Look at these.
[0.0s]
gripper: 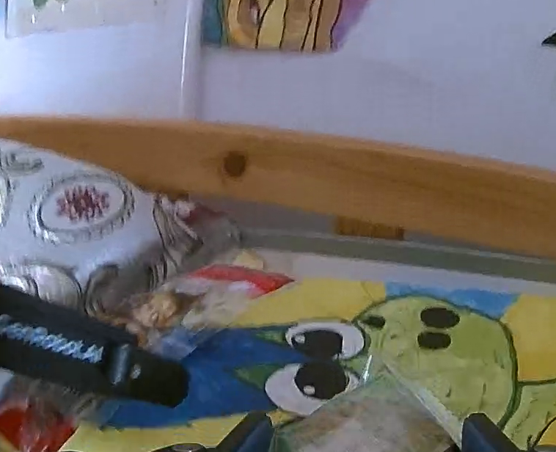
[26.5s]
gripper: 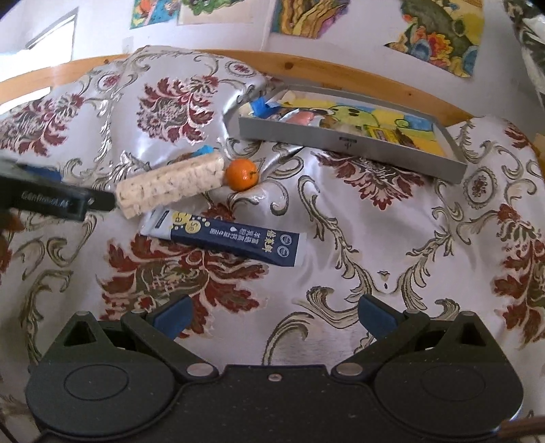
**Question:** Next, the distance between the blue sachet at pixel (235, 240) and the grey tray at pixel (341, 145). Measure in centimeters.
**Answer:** 20.2 cm

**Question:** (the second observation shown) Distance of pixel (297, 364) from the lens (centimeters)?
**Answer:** 16.0 cm

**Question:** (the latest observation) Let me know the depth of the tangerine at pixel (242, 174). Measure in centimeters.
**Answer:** 27.0 cm

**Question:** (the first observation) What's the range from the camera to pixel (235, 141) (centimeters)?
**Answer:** 41.2 cm

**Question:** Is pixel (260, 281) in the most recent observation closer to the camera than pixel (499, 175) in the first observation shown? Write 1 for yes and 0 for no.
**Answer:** 1

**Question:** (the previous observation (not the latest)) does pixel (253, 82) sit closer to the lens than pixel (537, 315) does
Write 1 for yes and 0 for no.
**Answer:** 0

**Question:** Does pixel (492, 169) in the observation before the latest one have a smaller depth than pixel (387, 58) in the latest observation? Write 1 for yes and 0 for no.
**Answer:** 1

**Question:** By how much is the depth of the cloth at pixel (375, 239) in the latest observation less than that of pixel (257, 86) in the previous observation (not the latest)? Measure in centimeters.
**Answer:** 20.7 cm

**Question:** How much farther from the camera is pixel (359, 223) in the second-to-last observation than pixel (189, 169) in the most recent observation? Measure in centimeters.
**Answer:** 12.3 cm

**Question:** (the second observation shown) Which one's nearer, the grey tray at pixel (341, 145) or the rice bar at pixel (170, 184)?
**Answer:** the rice bar

